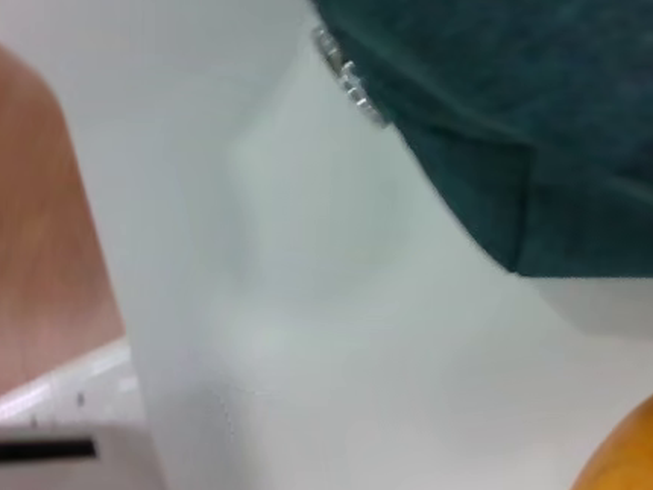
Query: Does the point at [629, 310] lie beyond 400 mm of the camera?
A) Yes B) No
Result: B
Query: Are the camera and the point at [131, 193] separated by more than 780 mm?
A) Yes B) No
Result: B
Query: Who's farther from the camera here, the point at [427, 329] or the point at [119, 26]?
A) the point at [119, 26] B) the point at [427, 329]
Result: A
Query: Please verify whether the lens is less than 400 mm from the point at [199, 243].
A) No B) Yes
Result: B
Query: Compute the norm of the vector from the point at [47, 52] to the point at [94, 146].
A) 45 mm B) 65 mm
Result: A
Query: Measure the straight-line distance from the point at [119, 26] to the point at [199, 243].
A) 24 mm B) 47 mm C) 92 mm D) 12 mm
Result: C
